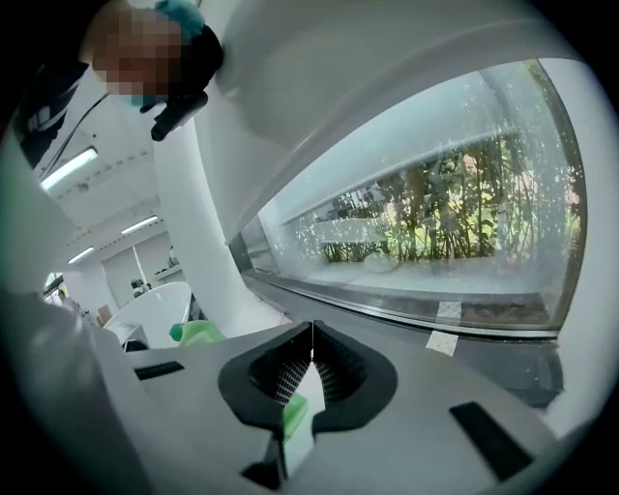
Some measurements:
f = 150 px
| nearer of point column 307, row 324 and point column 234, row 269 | point column 307, row 324 |
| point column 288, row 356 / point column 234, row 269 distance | 597 mm |
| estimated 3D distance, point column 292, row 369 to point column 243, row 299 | 611 mm |
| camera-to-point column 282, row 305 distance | 449 mm |
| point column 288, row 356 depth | 75 mm |
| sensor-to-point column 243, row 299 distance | 596 mm |
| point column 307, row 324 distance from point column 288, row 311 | 341 mm |
